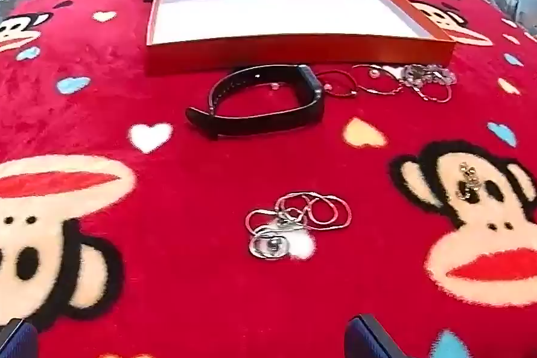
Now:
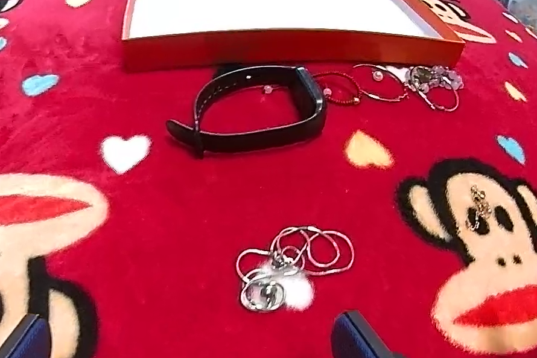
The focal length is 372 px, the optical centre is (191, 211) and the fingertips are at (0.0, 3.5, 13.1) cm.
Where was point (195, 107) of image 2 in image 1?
[210, 98]
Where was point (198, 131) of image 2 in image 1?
[212, 115]
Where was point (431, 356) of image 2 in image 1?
[427, 306]
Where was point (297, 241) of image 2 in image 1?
[299, 204]
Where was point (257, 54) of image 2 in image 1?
[266, 56]
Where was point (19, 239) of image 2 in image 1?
[55, 206]
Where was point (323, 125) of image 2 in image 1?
[323, 113]
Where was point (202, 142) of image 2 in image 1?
[216, 127]
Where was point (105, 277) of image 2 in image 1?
[131, 234]
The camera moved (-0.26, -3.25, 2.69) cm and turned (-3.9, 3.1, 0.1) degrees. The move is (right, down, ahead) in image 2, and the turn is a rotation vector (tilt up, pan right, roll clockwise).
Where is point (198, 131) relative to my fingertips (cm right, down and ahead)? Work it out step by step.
In image 1: (212, 115)
Lens distortion: small
Without the rotation = (212, 115) rotated by (3.9, -3.1, -0.1) degrees = (192, 88)
Parallax in y = 88 − 131 = -43 px
Pixels from centre = 88 − 211 = -123 px
Depth = (focal length × move down − pixels from centre × move ahead) / parallax = (372 × (-3.25) − (-123) × 2.69) / (-43) = (-1209 − (-330.87)) / (-43) = -878.13 / (-43) = 20.4 cm
Right of the camera = (x − centre x) × depth / focal length = (198 − 191) × 20.4 / 372 = 0.4 cm
Down from the camera = (y − centre y) × depth / focal length = (131 − 211) × 20.4 / 372 = -4.4 cm
From the fingertips = (right, down, depth) − fingertips = (0.4, -4.4, 20.4) − (0.0, 3.5, 13.1) = (0.4, -7.9, 7.3) cm
Between the fingers? no
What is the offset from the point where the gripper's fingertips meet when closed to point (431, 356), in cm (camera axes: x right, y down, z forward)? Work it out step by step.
In image 1: (427, 306)
Lens distortion: too large to triangulate
Estimated depth ≈ 13.8 cm
Right of the camera ≈ 11.3 cm
Down from the camera ≈ 6.8 cm
From the fingertips = (right, down, depth) − fingertips = (11.3, 6.8, 13.8) − (0.0, 3.5, 13.1) = (11.3, 3.3, 0.7) cm
Between the fingers? no
